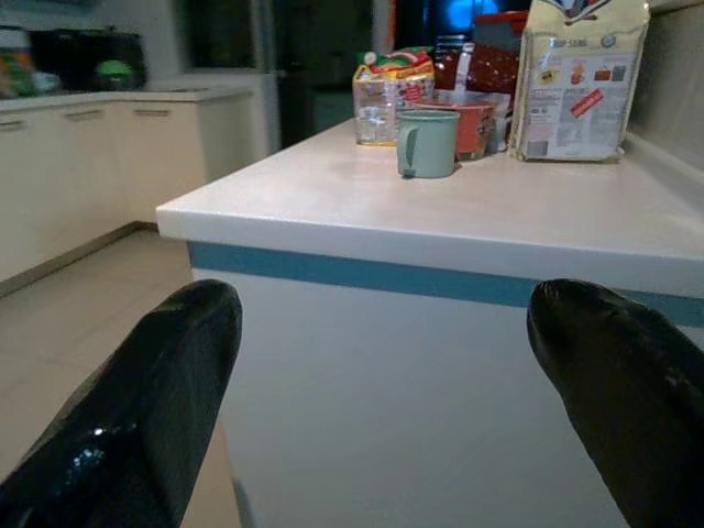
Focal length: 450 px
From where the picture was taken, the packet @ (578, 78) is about 600 mm away.
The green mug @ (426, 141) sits 557 mm from the camera.
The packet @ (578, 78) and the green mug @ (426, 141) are 239 mm apart.
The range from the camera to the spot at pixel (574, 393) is 86 mm.
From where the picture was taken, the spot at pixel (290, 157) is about 716 mm away.
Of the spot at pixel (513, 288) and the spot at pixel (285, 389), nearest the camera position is the spot at pixel (513, 288).
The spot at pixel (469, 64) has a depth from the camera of 716 mm.
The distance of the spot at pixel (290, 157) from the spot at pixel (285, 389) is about 370 mm.
